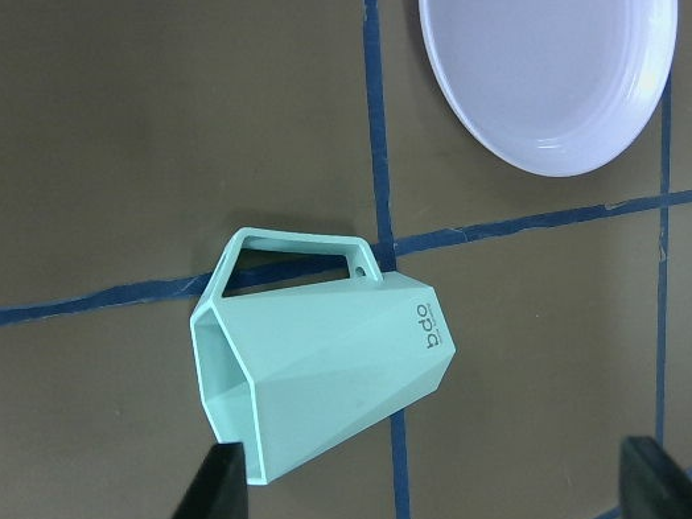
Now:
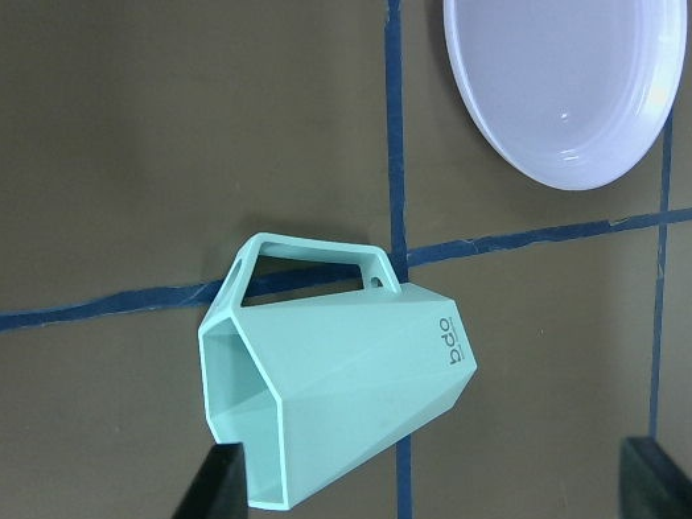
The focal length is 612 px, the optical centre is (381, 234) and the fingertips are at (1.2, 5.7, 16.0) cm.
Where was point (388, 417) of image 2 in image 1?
[364, 397]
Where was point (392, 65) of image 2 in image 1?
[372, 62]
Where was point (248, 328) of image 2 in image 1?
[227, 317]
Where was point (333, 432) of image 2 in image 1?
[308, 412]
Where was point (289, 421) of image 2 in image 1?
[263, 402]
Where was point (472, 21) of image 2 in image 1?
[450, 16]
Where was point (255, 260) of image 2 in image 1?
[238, 254]
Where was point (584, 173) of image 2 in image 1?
[573, 160]
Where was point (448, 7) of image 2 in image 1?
[422, 4]
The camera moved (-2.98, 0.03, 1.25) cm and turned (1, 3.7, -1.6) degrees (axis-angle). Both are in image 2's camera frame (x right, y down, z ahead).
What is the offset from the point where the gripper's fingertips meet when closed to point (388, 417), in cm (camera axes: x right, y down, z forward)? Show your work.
Match in image 1: (364, 397)
Lens distortion: small
With the camera's turn undone = (364, 397) rotated by (-1, -3.7, 1.6) degrees = (319, 408)
Parallax in x = 319 - 388 = -69 px
Pixels from centre = 319 - 381 = -62 px
Depth = (focal length × move right - pixels from centre × move ahead) / parallax = (612 × (-2.98) - (-62) × 1.25) / (-69) = (-1823.76 - (-77.5)) / (-69) = -1746.26 / (-69) = 25.3 cm
Right of the camera = (x - centre x) × depth / focal length = (388 - 381) × 25.3 / 612 = 0.3 cm
Down from the camera = (y - centre y) × depth / focal length = (417 - 234) × 25.3 / 612 = 7.6 cm
From the fingertips = (right, down, depth) - fingertips = (0.3, 7.6, 25.3) - (1.2, 5.7, 16.0) = (-0.9, 1.9, 9.3) cm
Would closing now pinch that exact spot? no
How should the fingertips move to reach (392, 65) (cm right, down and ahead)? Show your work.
Match in image 1: (372, 62)
Lens distortion: small
With the camera's turn undone = (372, 62) rotated by (-1, -3.7, 1.6) degrees = (337, 72)
Parallax in x = 337 - 392 = -55 px
Pixels from centre = 337 - 381 = -44 px
Depth = (focal length × move right - pixels from centre × move ahead) / parallax = (612 × (-2.98) - (-44) × 1.25) / (-55) = (-1823.76 - (-55)) / (-55) = -1768.76 / (-55) = 32.2 cm
Right of the camera = (x - centre x) × depth / focal length = (392 - 381) × 32.2 / 612 = 0.6 cm
Down from the camera = (y - centre y) × depth / focal length = (65 - 234) × 32.2 / 612 = -8.9 cm
From the fingertips = (right, down, depth) - fingertips = (0.6, -8.9, 32.2) - (1.2, 5.7, 16.0) = (-0.6, -14.6, 16.2) cm
Would closing now pinch that exact spot? no
